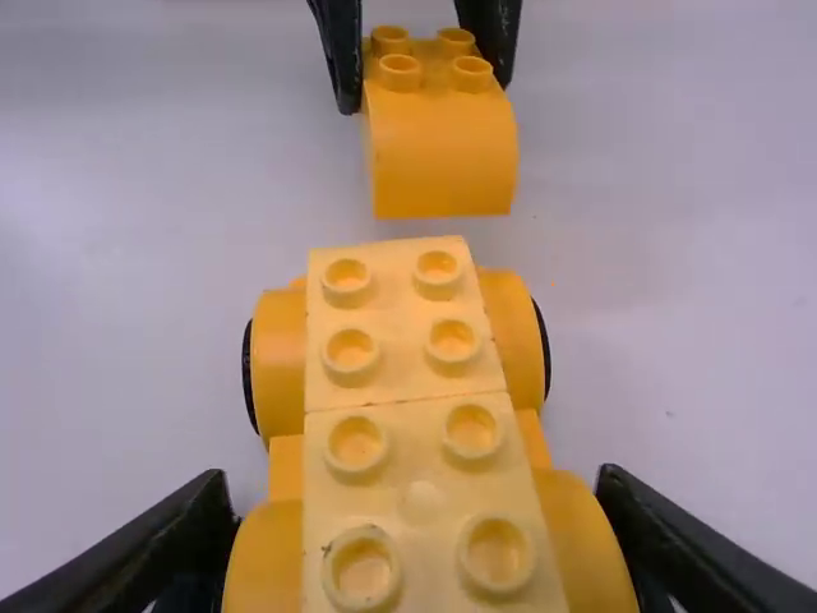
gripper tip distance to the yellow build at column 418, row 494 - 29 mm
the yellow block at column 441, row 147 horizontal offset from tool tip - right: 6 mm
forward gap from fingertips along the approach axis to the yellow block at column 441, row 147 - 41 mm
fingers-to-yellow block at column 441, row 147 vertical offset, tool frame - up: 58 mm
